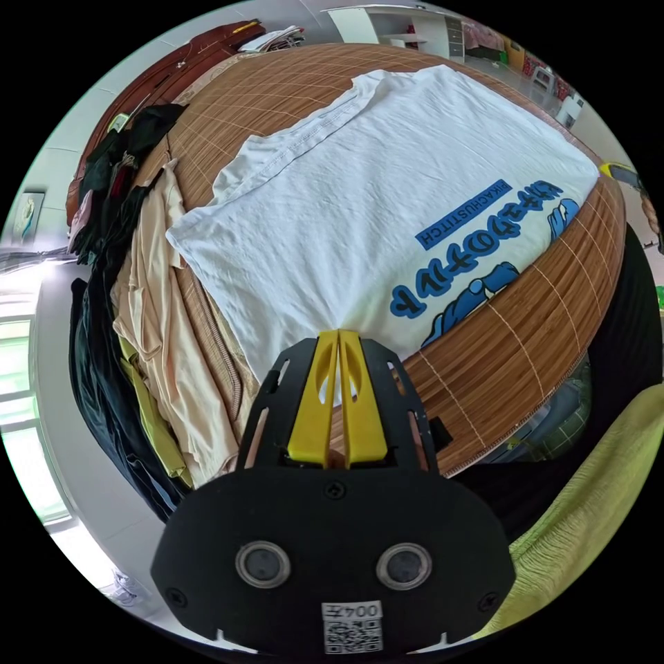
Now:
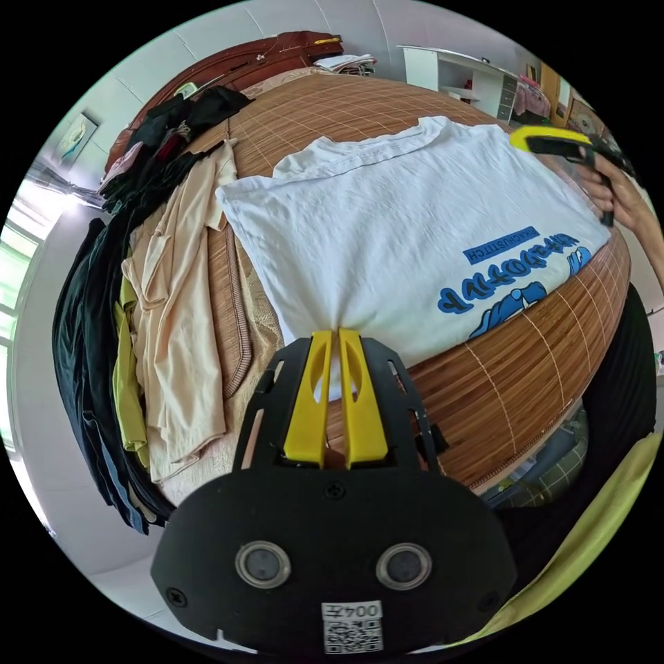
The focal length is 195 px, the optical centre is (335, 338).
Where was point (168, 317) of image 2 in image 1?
[168, 362]
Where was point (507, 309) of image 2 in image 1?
[464, 308]
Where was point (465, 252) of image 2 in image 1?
[417, 236]
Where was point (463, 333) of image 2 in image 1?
[414, 342]
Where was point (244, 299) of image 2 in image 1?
[221, 334]
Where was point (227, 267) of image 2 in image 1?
[199, 304]
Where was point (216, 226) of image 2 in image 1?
[179, 265]
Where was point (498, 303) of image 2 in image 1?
[452, 303]
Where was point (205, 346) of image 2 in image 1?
[204, 381]
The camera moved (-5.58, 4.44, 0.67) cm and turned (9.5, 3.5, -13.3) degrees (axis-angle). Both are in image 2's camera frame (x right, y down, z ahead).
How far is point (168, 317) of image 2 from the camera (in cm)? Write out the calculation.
In image 1: (168, 362)
Lens distortion: too large to triangulate
Depth ~ 23.0 cm
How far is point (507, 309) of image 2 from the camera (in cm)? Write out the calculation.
In image 1: (464, 308)
Lens distortion: too large to triangulate
Depth ~ 12.9 cm
